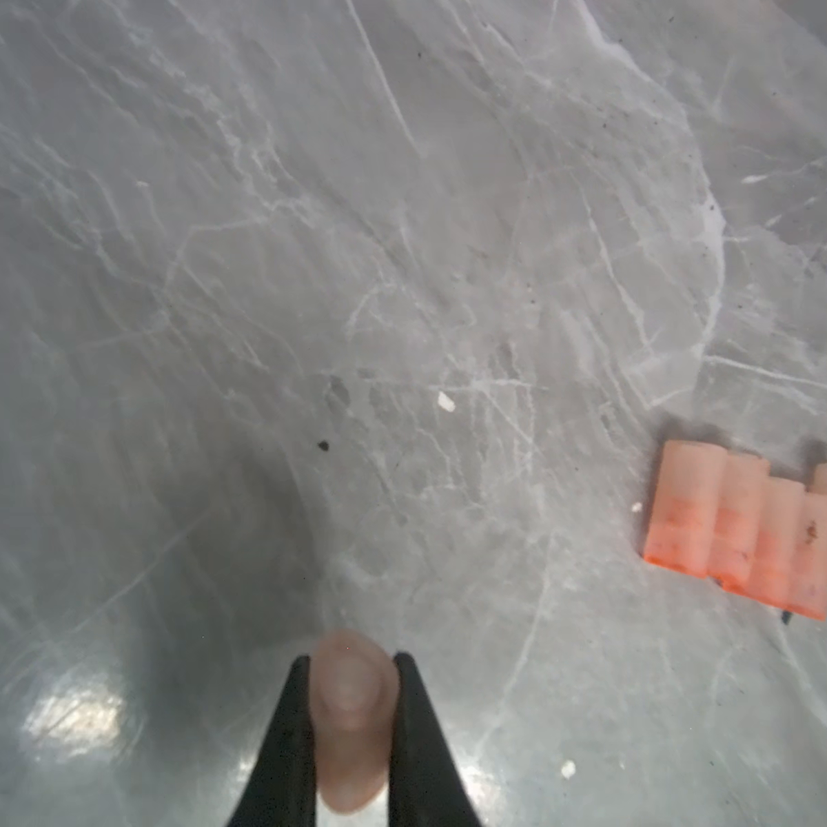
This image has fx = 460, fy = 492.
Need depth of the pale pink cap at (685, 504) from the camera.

I'd estimate 13.4 centimetres.

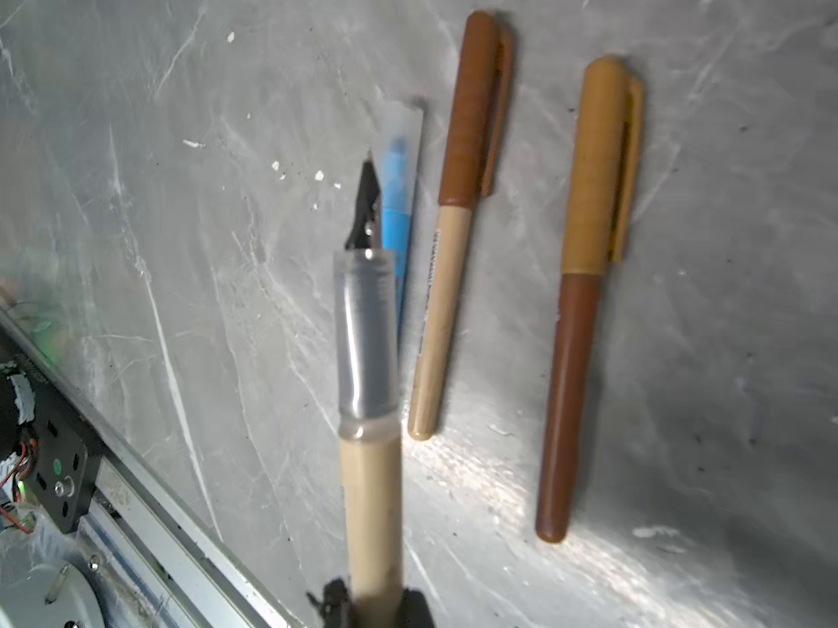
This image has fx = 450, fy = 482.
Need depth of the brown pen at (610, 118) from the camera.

I'd estimate 12.7 centimetres.

